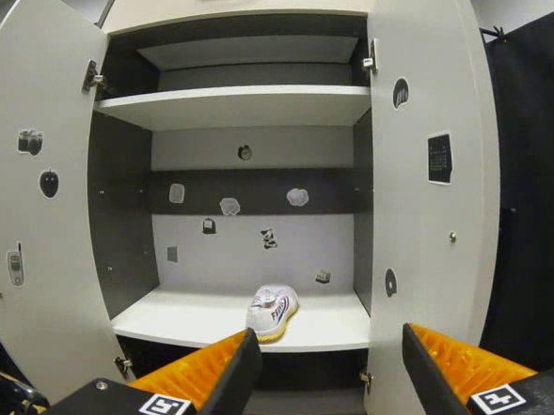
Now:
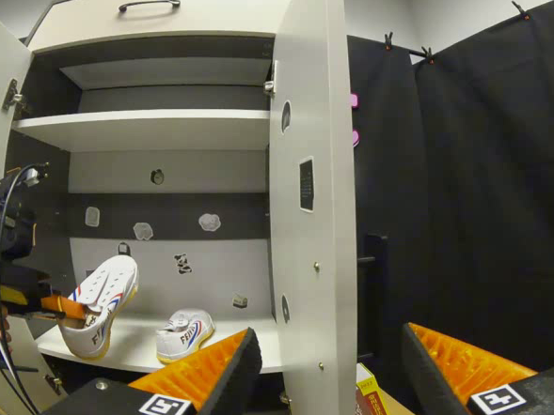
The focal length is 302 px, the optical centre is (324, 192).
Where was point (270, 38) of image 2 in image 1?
[361, 17]
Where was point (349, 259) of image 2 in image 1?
[491, 230]
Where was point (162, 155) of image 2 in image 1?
[248, 132]
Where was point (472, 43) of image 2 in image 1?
[544, 24]
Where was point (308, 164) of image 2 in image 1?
[442, 138]
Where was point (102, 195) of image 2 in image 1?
[186, 172]
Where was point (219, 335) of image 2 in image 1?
[304, 310]
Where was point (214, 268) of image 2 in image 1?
[300, 242]
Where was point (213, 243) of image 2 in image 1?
[299, 218]
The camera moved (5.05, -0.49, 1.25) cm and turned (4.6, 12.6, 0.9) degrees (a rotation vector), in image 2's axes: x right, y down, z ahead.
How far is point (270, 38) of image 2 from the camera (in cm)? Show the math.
Match in image 1: (361, 17)
Lens distortion: too large to triangulate
Estimated depth ≈ 43.3 cm
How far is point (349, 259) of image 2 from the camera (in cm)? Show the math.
Match in image 1: (491, 230)
Lens distortion: too large to triangulate
Estimated depth ≈ 17.4 cm
